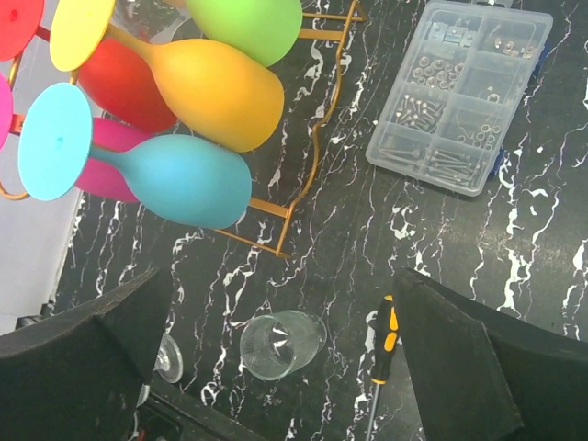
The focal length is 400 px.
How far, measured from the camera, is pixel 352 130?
53.1 cm

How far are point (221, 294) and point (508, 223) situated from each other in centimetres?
38.5

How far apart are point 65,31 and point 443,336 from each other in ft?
0.938

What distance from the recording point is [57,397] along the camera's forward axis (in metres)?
0.074

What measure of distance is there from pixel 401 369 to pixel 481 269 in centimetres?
15.0

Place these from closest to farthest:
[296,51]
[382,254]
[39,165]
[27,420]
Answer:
[27,420] → [39,165] → [382,254] → [296,51]

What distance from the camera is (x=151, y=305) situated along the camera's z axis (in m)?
0.126

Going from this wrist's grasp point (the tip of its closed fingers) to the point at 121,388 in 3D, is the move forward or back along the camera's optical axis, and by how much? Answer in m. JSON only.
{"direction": "back", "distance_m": 0.046}

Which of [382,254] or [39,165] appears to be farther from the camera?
[382,254]

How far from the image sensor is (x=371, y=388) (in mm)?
483

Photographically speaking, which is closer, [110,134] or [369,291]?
[110,134]

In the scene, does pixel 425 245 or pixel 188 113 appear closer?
pixel 188 113

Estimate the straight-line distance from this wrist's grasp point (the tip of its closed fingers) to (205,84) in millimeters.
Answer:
207

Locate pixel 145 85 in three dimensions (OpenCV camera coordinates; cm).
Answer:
(-14.5, -13.1, 38.5)

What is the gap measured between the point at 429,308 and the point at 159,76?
27.0cm

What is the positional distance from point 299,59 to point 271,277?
0.315 m

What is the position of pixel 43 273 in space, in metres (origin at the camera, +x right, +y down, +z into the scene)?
(-0.488, 0.103, 0.760)

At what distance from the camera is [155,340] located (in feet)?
0.425

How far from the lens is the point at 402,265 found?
48.5cm

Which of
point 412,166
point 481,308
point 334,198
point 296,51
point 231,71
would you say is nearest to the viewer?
point 481,308

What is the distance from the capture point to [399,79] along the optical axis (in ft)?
1.550

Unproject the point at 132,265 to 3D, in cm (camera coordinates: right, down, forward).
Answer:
(-27.0, 7.4, 65.9)

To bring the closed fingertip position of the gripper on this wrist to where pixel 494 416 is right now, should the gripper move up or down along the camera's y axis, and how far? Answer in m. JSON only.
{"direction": "down", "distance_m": 0.019}

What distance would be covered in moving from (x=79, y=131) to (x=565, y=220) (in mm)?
460

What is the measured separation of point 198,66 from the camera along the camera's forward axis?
300 mm

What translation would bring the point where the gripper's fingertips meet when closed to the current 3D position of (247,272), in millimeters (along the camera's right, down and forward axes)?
(-56, 55, 420)

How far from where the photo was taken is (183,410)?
58.7cm
